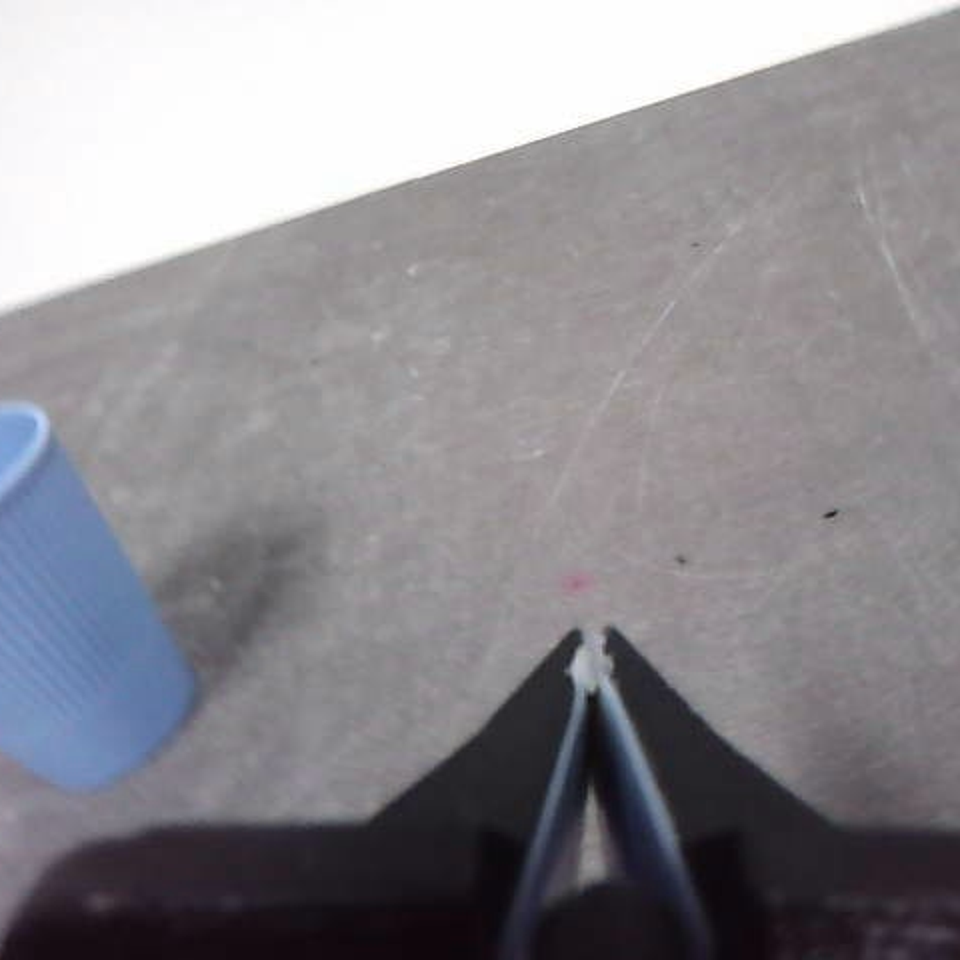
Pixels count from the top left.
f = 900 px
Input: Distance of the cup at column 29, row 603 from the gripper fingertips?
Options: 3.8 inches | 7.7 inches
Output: 7.7 inches
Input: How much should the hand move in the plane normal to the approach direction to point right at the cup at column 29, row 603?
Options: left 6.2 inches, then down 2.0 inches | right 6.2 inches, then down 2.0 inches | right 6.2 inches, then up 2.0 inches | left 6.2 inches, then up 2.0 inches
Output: left 6.2 inches, then down 2.0 inches
